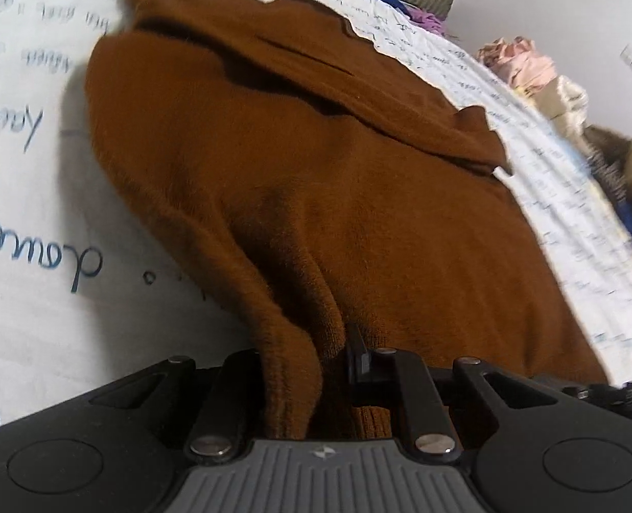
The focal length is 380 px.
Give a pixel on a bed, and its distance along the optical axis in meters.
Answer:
[22, 218], 0.114 meters

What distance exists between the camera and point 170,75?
0.192m

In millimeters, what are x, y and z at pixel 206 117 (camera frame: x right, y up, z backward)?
(-59, 74, -189)

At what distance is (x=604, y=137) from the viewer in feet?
3.884

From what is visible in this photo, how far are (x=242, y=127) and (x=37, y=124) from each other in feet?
0.370

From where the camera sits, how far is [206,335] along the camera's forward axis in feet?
0.423

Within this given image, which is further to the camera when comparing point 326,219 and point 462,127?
point 462,127

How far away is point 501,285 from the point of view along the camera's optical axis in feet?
0.776

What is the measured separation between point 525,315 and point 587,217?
17.24 inches

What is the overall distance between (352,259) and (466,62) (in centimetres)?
83.1

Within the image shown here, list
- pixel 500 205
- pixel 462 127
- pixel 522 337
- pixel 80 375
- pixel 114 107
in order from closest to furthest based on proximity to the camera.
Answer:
pixel 80 375
pixel 114 107
pixel 522 337
pixel 500 205
pixel 462 127

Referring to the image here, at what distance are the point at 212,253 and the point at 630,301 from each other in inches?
22.42

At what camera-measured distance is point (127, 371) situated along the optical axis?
10.7 centimetres

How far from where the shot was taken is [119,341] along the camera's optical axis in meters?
0.112

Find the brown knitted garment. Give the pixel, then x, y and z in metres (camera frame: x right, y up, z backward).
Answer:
(328, 187), at (0.007, 0.036, -0.197)

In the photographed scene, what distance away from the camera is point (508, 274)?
250 mm

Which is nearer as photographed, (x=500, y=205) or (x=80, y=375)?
(x=80, y=375)

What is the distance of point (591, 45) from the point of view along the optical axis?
156.1 cm

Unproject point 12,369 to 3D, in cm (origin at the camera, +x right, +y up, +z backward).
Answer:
(-9.5, -3.6, -8.7)
